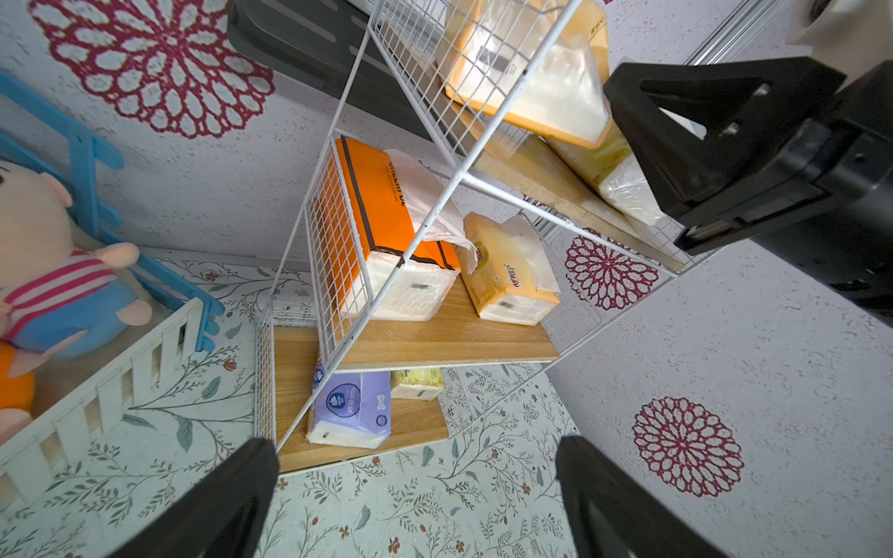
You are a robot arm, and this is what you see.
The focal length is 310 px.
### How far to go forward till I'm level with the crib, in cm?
11.1

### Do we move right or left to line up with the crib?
left

